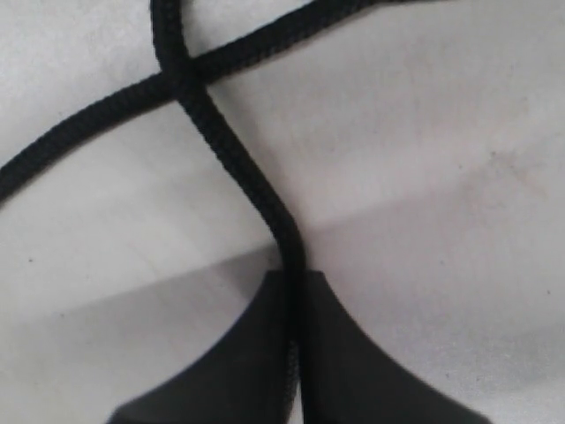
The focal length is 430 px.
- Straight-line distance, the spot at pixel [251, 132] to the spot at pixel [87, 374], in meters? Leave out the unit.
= 0.091
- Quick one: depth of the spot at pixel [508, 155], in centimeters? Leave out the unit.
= 12.0
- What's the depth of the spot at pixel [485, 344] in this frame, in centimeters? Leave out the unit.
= 13.8
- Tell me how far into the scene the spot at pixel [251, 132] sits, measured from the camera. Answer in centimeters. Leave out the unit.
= 11.4
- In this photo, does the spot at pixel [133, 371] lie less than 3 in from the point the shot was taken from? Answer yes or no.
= No.
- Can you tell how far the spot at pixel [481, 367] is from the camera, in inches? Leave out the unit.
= 5.5
